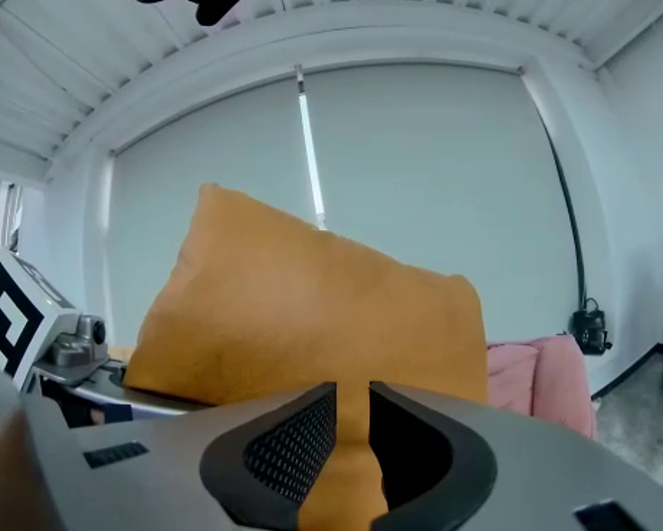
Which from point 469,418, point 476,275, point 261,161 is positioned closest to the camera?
point 469,418

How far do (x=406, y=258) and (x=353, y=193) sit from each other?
45.3cm

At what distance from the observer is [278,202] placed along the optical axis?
119.7 cm

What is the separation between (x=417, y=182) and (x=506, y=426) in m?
1.266

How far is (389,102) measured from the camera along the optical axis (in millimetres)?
1163

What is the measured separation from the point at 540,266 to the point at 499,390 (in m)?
1.066

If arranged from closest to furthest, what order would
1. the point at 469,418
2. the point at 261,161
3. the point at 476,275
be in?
the point at 469,418 → the point at 476,275 → the point at 261,161

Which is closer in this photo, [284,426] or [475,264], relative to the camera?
[284,426]

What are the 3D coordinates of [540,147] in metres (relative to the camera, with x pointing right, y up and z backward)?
(1.538, 0.924, -1.081)

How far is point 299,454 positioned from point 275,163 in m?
1.358

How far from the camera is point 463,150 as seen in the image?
1113mm

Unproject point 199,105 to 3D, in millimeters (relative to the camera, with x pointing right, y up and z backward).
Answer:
(-980, 1136, -1267)

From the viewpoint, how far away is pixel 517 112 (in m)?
1.104

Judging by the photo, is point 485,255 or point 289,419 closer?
point 289,419

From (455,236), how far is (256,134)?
134.1 cm

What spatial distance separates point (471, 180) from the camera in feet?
3.608

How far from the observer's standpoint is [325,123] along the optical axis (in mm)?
1185

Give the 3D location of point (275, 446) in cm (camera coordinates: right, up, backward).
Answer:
(-2.1, -6.2, -6.2)

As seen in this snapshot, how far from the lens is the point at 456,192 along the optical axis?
1.101 m

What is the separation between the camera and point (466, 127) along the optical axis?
112.0cm

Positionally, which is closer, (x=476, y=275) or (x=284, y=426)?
(x=284, y=426)

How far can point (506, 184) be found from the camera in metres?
1.085

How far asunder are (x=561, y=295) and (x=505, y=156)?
42.26 inches
